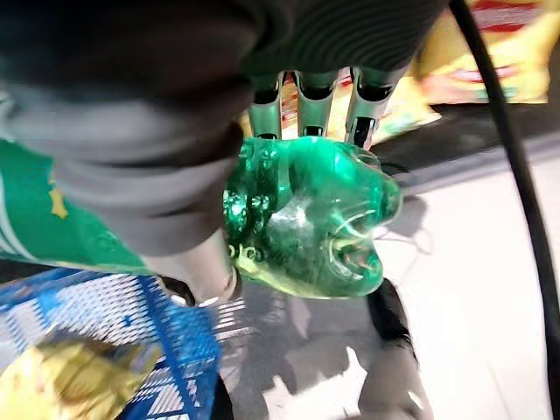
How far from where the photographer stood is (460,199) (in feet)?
2.115

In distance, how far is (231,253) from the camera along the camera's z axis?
0.337ft

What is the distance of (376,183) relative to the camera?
9.4cm

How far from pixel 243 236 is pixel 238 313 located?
700 mm

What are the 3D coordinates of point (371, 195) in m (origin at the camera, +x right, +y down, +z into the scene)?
(0.035, -0.009, 0.093)

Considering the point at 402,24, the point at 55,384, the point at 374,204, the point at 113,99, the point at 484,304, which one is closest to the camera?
the point at 113,99

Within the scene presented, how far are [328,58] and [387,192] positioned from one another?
0.046 m

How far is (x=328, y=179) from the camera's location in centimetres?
9.6

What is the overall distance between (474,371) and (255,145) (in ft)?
2.623

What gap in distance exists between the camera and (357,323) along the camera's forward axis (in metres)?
0.685

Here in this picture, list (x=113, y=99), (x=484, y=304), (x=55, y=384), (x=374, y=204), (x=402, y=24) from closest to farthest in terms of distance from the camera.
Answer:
(x=113, y=99) < (x=402, y=24) < (x=374, y=204) < (x=55, y=384) < (x=484, y=304)

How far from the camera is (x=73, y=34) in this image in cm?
3.7

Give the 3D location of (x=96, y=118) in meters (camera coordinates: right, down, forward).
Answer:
(-0.028, -0.017, 0.046)

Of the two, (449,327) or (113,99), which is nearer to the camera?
(113,99)

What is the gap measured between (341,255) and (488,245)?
2.348 feet

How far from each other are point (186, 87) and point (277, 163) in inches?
2.20

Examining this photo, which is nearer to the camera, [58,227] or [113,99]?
[113,99]

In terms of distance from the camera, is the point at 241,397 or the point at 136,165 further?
the point at 241,397

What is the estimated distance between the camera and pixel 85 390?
0.406 metres

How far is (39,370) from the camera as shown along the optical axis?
411mm

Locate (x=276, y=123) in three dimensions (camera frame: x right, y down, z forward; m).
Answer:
(0.006, -0.063, 0.176)

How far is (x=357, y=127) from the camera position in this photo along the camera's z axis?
0.483ft

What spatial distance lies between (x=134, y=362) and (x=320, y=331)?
43.5 centimetres
